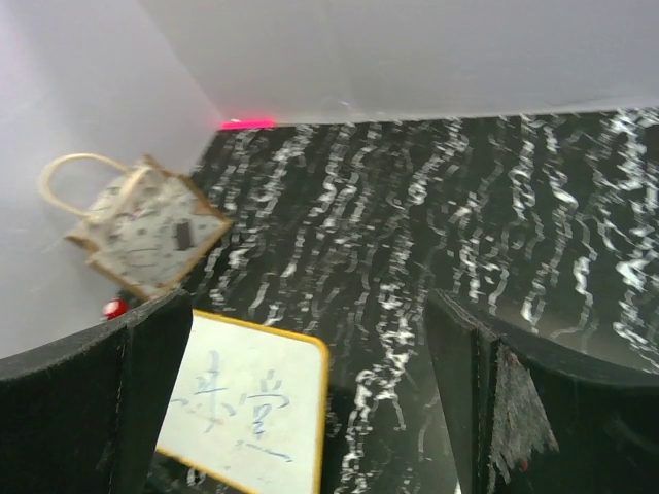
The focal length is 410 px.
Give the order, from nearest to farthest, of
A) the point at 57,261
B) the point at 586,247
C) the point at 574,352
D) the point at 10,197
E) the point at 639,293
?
the point at 574,352
the point at 639,293
the point at 586,247
the point at 10,197
the point at 57,261

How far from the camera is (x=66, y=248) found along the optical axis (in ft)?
2.495

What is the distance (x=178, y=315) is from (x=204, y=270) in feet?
2.169

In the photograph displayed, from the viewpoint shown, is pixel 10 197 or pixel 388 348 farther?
pixel 10 197

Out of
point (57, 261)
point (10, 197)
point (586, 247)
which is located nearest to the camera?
point (586, 247)

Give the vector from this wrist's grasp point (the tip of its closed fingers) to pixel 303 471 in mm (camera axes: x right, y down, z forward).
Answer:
(-23, 234, 307)

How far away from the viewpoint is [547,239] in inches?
21.78

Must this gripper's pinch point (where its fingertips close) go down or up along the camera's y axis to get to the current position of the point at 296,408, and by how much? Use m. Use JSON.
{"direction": "down", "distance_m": 0.162}

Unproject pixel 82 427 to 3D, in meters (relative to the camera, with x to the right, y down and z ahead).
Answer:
(-0.050, 0.036, 0.081)

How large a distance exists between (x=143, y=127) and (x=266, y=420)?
68.2 centimetres

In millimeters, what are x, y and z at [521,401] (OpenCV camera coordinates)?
(38, 30, 80)

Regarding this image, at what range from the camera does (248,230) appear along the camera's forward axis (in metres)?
0.784

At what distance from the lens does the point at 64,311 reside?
0.774 meters

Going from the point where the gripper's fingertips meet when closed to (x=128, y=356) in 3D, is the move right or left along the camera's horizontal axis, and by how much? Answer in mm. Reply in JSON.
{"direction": "left", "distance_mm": 42}

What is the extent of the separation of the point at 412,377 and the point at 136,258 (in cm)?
50.5

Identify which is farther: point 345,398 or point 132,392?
point 345,398

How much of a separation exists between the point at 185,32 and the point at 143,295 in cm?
55.1

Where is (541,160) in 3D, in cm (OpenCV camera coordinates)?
(32.7, -14.1, 62.4)

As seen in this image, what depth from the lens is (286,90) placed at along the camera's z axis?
86.9 centimetres

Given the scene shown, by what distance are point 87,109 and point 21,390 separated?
853mm

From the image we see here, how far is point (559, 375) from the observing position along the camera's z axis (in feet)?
0.227

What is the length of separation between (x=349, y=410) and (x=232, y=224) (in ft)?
1.449

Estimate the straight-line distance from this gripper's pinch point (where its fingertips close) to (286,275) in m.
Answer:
0.544

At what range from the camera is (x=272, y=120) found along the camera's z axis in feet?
3.136

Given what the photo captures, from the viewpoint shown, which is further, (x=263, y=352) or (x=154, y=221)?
(x=154, y=221)

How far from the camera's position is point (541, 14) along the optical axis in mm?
561

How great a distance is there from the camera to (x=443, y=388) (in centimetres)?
12.8
